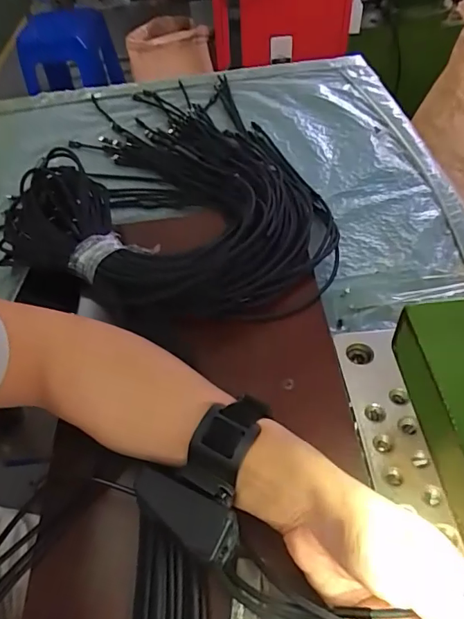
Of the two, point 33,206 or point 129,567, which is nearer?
point 129,567

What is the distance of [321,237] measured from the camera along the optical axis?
512 mm

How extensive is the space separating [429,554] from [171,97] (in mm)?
745

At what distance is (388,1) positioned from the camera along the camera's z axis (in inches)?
81.63

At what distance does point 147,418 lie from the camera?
1.005ft

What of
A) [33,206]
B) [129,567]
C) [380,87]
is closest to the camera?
[129,567]

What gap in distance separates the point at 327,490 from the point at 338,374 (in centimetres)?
14.2

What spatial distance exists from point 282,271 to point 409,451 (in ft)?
0.589

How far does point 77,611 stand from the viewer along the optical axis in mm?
304

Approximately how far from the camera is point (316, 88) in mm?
770

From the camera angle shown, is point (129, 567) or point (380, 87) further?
point (380, 87)

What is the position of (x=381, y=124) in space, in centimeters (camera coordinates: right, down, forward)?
(21.1, -26.1, 68.4)

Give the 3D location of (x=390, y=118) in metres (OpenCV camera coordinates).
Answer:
(0.230, -0.277, 0.700)

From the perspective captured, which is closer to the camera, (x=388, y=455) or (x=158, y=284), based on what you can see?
(x=388, y=455)

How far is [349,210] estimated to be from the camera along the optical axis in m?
0.567

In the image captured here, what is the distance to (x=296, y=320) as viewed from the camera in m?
0.426

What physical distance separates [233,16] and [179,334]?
174.3 cm

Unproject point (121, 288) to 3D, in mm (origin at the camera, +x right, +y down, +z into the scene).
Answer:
(-96, -18, 413)

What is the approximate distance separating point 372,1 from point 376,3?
23mm

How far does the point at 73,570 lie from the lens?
0.310 meters

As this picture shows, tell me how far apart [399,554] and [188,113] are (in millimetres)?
664

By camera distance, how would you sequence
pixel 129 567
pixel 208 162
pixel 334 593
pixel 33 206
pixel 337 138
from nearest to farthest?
pixel 334 593 < pixel 129 567 < pixel 33 206 < pixel 208 162 < pixel 337 138

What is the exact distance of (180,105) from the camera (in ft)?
2.483
